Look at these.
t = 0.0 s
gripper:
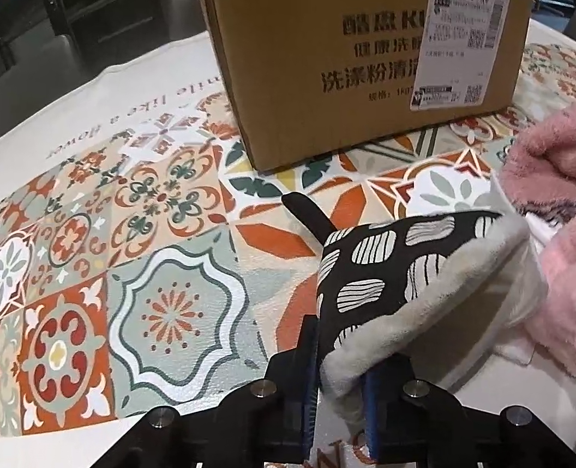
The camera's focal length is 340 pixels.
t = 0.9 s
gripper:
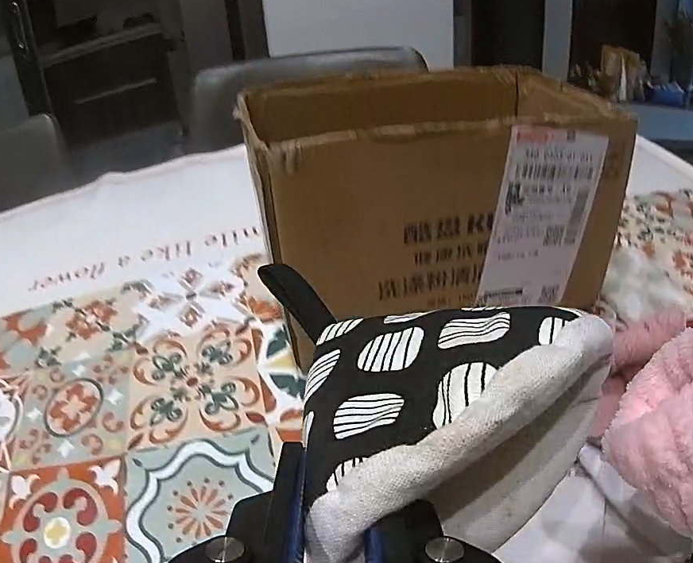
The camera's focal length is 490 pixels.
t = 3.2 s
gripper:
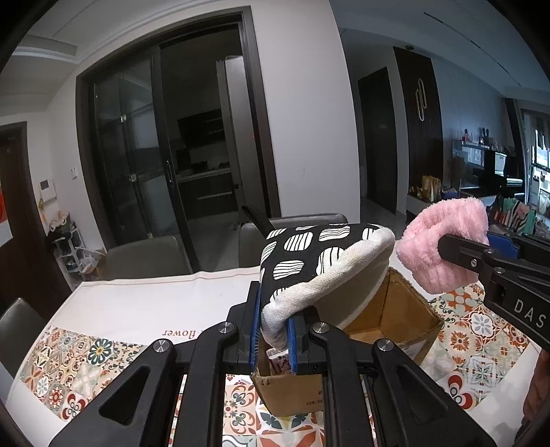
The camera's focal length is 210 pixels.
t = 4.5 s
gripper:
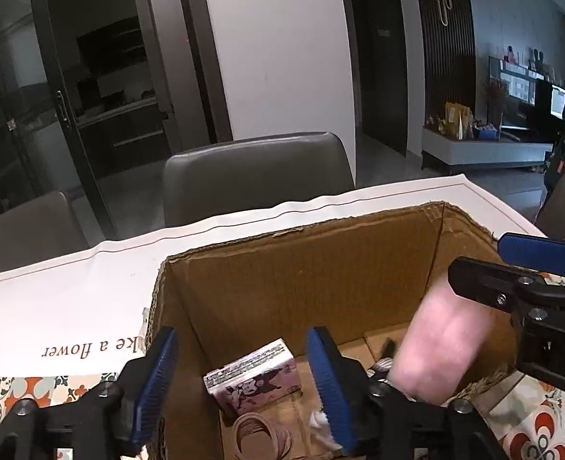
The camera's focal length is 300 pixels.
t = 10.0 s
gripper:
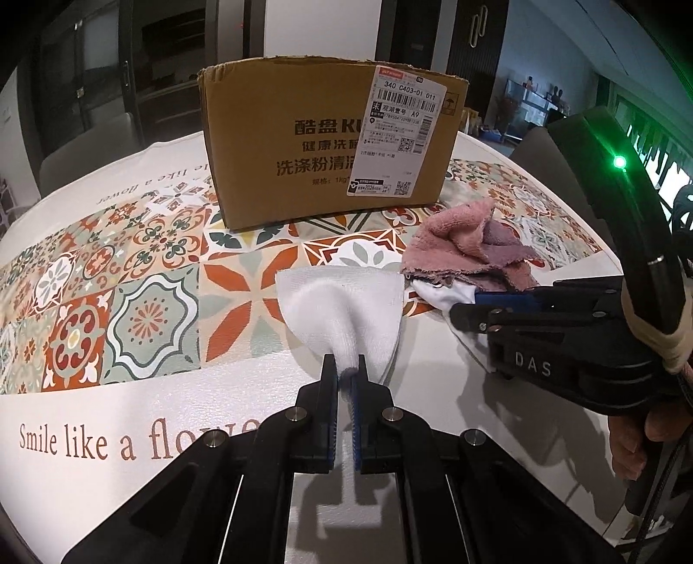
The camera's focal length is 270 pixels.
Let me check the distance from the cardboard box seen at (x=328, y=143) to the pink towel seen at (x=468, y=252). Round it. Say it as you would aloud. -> fourteen centimetres
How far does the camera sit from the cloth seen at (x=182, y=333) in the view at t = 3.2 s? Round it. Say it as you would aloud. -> forty-one centimetres
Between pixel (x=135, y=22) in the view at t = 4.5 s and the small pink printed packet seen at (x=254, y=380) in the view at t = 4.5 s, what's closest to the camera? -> the small pink printed packet seen at (x=254, y=380) in the view at t = 4.5 s
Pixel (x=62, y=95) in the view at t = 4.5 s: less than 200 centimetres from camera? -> yes
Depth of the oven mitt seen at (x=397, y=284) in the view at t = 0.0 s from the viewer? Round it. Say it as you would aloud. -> nine centimetres
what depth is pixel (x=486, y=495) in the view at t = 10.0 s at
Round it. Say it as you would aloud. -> four centimetres
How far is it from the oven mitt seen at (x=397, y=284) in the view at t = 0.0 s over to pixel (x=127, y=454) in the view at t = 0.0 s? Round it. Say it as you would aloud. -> eight centimetres
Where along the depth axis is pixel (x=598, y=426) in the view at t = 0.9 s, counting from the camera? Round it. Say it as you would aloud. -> twenty-three centimetres
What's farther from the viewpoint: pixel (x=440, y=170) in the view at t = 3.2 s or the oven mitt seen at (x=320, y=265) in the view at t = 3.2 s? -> pixel (x=440, y=170) in the view at t = 3.2 s
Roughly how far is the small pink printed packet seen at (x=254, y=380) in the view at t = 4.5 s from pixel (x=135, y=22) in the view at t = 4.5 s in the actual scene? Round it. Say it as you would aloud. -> three hundred forty-two centimetres
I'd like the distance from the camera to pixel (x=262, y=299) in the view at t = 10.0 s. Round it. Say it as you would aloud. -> eighteen centimetres
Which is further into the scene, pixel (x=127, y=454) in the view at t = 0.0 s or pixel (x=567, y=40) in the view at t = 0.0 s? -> pixel (x=567, y=40) in the view at t = 0.0 s
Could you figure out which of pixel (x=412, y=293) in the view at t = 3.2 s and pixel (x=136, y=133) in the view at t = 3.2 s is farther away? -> pixel (x=136, y=133) in the view at t = 3.2 s
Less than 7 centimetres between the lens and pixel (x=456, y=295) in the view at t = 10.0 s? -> no
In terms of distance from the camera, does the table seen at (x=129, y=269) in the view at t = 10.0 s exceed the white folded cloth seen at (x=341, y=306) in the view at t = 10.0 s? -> yes
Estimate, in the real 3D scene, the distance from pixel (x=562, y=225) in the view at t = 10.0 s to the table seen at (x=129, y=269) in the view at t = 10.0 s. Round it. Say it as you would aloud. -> fifty-nine centimetres
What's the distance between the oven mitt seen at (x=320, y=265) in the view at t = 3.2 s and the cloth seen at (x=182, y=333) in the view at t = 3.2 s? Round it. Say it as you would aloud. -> forty-five centimetres
